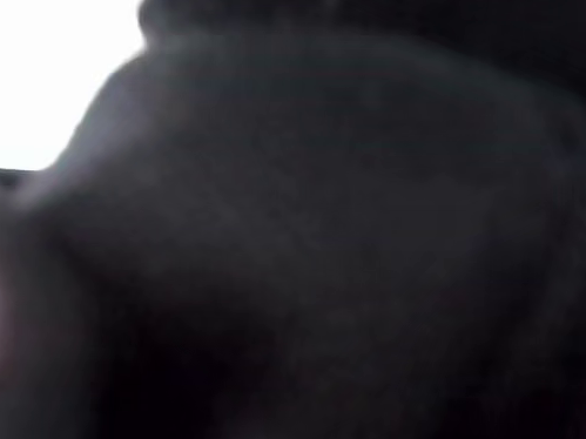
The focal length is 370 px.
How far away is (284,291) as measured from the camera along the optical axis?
6.9 centimetres

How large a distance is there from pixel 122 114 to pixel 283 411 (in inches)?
2.50

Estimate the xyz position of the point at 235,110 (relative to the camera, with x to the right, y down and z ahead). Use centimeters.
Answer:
(-1.1, -2.1, 7.7)

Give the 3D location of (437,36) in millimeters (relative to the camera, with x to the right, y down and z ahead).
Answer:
(31, -39, 83)

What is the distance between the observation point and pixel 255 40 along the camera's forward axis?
0.278 feet

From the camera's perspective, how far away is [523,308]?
0.200ft

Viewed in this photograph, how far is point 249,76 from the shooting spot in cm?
8.1

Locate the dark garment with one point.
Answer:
[352, 277]

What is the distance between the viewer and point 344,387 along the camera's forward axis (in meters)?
0.066

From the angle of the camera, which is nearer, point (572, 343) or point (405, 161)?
point (572, 343)

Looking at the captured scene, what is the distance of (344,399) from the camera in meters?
0.066

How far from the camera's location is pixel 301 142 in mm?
76

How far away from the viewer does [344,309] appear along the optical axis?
68 mm

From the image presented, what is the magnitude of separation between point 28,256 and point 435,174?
0.077 m

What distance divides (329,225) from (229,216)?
1.9 centimetres

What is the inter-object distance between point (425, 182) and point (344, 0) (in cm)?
4.2
